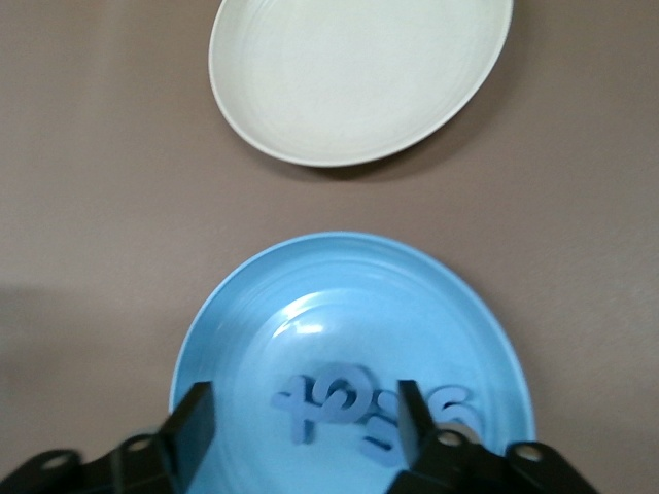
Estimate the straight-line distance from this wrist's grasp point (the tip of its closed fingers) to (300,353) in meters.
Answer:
0.086

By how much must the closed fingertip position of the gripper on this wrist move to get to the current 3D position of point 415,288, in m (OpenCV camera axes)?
(0.059, -0.037, 0.064)

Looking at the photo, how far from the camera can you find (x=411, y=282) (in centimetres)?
22.9

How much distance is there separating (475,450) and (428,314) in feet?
0.389

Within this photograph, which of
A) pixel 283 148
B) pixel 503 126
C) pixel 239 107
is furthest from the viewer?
pixel 239 107

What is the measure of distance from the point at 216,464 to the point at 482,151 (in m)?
0.250

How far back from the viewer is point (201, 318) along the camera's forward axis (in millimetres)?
249

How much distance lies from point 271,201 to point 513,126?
0.162 m

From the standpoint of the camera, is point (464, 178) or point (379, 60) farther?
point (379, 60)

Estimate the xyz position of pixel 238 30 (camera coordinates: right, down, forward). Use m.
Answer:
(-0.071, -0.166, 0.300)

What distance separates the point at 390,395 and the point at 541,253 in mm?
116

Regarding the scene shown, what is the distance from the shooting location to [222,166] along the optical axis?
0.297 metres

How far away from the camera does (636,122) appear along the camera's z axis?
0.723 feet

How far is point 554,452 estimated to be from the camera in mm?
102

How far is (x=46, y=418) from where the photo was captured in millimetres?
301

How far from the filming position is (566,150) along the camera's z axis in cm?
22.8

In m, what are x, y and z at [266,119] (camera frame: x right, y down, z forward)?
(-0.047, -0.093, 0.286)

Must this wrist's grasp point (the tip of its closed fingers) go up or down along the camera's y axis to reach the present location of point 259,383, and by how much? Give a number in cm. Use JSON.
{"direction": "down", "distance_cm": 2.6}

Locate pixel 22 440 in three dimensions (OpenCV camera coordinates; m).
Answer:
(-0.237, 0.148, 0.303)

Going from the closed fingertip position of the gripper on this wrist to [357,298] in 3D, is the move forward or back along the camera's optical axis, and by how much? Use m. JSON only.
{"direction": "forward", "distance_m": 0.079}

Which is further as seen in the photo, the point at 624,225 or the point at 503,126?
the point at 503,126

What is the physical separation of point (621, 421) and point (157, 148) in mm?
352

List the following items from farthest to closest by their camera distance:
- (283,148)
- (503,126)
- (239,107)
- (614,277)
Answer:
(239,107)
(283,148)
(503,126)
(614,277)

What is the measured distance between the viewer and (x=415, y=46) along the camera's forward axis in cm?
26.6

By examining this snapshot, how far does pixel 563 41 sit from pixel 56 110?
41.5 centimetres

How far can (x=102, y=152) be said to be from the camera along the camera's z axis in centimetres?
33.6
